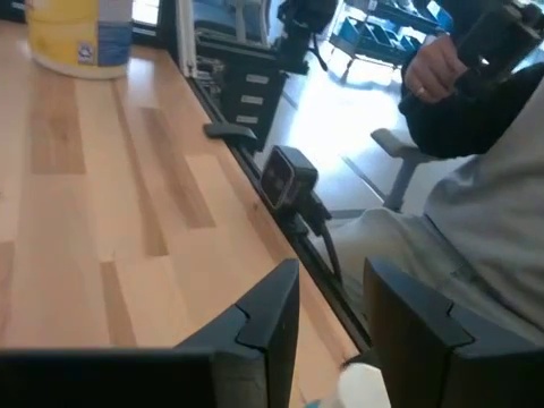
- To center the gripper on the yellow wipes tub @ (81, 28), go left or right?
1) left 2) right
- 1)
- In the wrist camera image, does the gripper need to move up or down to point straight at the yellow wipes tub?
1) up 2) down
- 1)
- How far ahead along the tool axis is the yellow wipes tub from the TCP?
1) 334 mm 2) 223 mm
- 1)
